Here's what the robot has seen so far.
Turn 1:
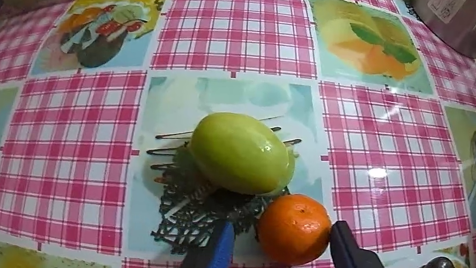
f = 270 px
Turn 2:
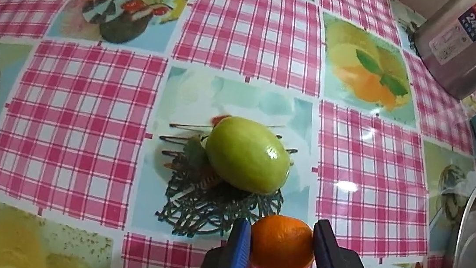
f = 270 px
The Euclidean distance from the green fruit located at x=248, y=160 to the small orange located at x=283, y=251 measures 54 millimetres.
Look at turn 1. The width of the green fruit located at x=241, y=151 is 39 millimetres.
